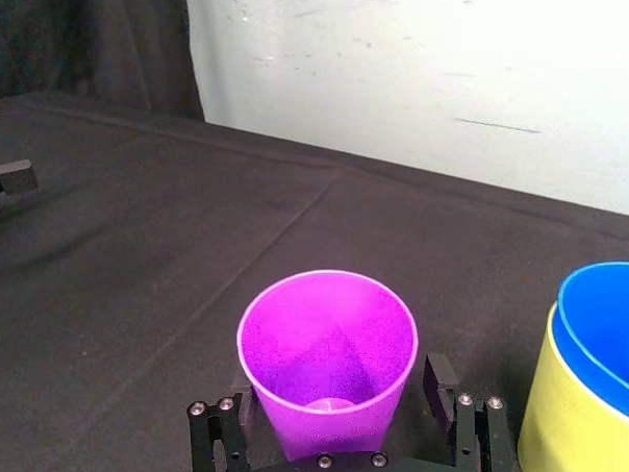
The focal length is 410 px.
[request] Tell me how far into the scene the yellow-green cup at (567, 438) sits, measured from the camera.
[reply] The camera is 140 millimetres from the yellow-green cup at (567, 438).
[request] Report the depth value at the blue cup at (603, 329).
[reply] I'd say 163 millimetres.
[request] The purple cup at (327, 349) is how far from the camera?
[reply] 193 millimetres from the camera.
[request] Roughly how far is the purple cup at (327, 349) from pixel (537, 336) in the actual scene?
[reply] Close to 134 millimetres.
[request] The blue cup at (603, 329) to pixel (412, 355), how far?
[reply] It comes to 84 millimetres.
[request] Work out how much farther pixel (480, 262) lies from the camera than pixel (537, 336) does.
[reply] Roughly 54 millimetres farther from the camera.
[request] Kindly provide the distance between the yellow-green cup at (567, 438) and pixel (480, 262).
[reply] Best guess: 165 millimetres.
